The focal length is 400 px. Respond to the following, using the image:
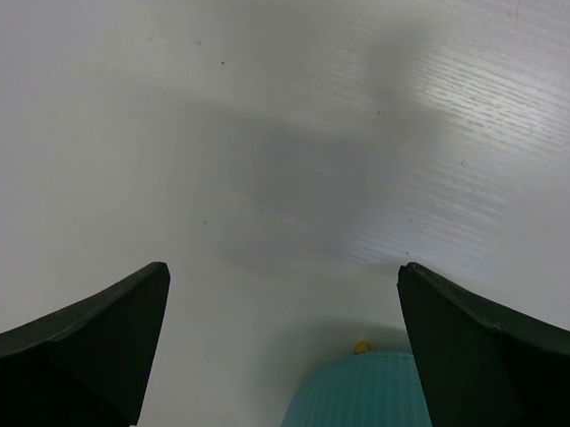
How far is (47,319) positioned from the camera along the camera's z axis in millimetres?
93

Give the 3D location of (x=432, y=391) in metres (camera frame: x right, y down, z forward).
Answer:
(0.043, 0.052, 0.116)

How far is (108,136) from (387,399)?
0.23 metres

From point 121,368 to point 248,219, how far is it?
0.499ft

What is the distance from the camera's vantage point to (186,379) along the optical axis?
12.21 inches

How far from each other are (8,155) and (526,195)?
0.33 meters

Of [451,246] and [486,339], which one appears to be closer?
[486,339]

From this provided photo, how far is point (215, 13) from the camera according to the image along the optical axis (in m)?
0.22

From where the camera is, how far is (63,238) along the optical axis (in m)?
0.29

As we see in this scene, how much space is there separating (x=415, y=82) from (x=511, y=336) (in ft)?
0.52

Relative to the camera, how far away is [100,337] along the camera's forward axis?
0.312 ft

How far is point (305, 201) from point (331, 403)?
112 mm

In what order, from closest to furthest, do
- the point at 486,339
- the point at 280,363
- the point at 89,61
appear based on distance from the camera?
the point at 486,339 < the point at 89,61 < the point at 280,363

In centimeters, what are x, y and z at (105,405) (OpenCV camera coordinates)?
(-4.4, 4.7, 9.8)

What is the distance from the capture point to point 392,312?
24.9 cm

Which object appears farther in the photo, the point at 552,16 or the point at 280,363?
the point at 280,363

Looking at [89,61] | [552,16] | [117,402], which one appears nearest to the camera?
[117,402]

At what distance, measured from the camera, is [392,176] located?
0.22 metres

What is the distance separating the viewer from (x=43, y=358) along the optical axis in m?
0.07

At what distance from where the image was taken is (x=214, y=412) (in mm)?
314

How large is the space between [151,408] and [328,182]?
0.24 metres

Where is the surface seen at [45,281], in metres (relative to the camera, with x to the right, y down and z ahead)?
(-0.188, 0.053, 0.313)

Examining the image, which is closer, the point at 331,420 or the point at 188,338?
the point at 331,420
